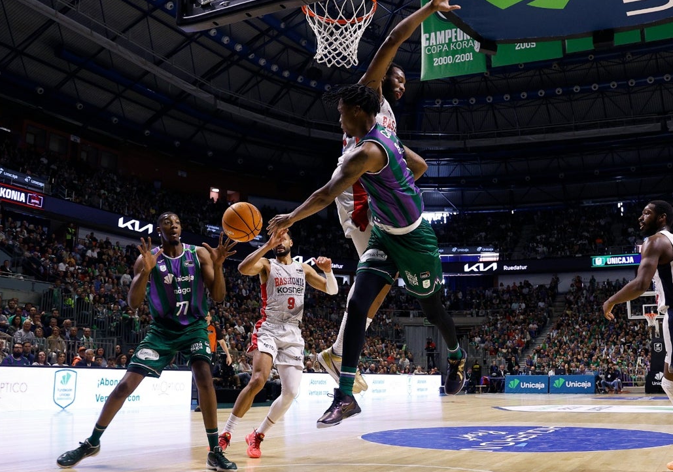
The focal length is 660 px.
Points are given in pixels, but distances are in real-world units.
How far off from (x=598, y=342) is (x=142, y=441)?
91.6ft

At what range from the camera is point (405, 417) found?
13027mm

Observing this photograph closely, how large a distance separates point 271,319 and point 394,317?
3104 cm

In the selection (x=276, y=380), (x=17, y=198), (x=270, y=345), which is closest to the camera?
(x=270, y=345)

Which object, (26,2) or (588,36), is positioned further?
(26,2)

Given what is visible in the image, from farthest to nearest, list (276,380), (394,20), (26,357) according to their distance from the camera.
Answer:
(394,20), (276,380), (26,357)

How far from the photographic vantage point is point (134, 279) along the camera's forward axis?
5.71 meters

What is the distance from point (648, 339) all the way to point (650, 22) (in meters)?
26.5

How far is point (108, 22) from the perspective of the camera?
78.5ft

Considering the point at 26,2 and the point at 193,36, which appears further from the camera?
the point at 193,36

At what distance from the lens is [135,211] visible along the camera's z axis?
29.3 m

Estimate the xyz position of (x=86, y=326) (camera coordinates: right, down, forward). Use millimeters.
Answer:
(-7202, 2613, 18974)

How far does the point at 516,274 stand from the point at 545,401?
22.4 m

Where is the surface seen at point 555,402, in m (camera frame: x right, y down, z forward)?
(6.09, 4.63, 18.67)

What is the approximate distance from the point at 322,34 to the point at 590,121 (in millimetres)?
24325

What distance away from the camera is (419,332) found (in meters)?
38.8

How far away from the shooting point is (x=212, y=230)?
3194 cm

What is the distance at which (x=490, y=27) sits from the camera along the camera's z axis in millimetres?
7666

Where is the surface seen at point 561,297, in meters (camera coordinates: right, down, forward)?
(13.01, 3.55, 38.79)

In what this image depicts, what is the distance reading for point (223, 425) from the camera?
34.4 ft

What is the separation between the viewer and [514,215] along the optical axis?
43.5 meters

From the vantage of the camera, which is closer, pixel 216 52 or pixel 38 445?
pixel 38 445

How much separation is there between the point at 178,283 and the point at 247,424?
5.46 meters
